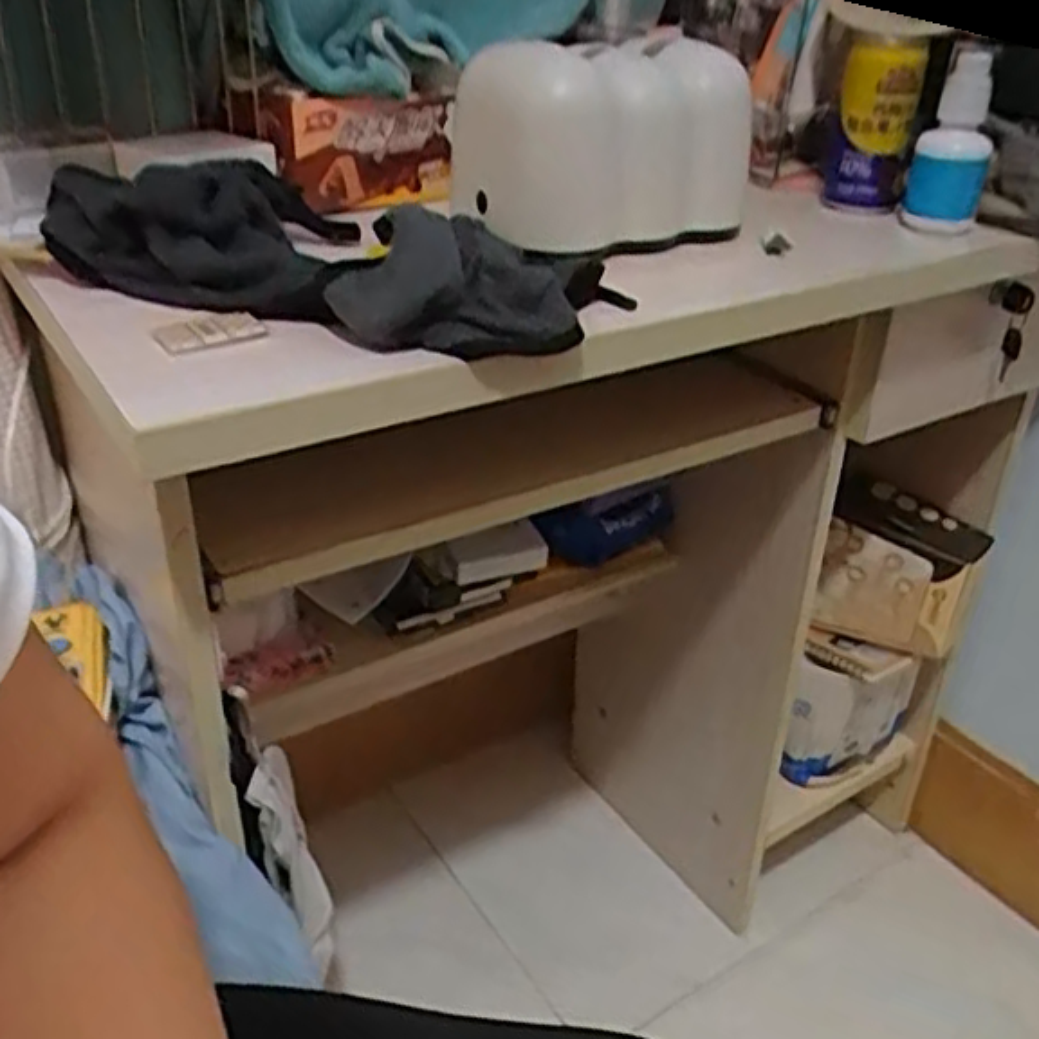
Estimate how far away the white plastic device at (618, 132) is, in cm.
68.7
